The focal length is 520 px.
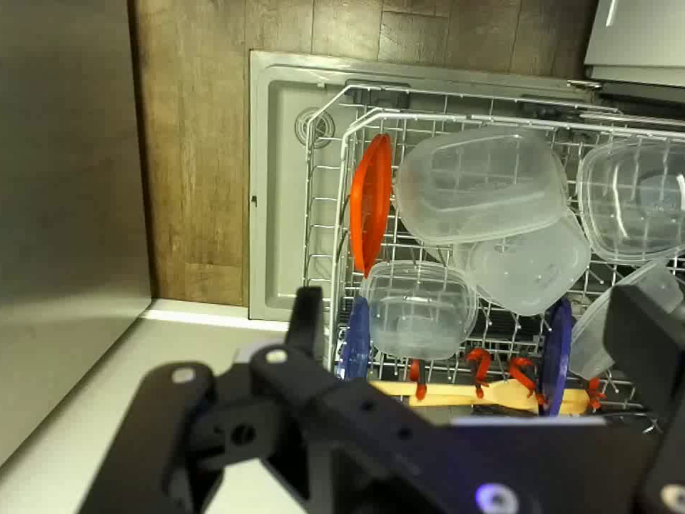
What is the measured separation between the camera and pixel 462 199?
2.120ft

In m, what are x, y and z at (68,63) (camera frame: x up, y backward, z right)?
(0.329, -0.919, -0.464)

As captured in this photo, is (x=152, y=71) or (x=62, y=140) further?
(x=152, y=71)

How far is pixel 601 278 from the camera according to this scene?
767mm

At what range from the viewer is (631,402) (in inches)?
32.12

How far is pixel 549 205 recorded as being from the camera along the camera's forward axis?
25.42 inches

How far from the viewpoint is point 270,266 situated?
3.877 feet

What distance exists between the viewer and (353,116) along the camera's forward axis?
3.370 feet

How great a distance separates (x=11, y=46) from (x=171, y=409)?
0.864 m

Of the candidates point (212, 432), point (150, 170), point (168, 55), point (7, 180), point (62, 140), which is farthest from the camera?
point (150, 170)

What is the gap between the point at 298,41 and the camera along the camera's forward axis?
1.138m

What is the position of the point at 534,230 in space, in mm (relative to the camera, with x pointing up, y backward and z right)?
(34, -651, 244)

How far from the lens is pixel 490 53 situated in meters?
1.106

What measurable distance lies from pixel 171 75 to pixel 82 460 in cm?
81.2

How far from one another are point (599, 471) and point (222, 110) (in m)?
1.248

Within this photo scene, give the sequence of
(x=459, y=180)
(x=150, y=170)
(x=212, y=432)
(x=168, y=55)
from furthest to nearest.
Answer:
(x=150, y=170)
(x=168, y=55)
(x=459, y=180)
(x=212, y=432)

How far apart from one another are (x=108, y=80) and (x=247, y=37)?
0.301 meters

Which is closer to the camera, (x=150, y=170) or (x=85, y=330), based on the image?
(x=85, y=330)

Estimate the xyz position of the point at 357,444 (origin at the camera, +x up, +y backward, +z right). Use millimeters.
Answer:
(-30, -84, 3)

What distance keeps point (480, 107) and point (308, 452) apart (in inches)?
39.35

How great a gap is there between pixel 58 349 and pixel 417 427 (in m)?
1.017

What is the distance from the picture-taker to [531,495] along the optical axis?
7.0 cm

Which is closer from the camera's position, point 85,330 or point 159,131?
point 85,330
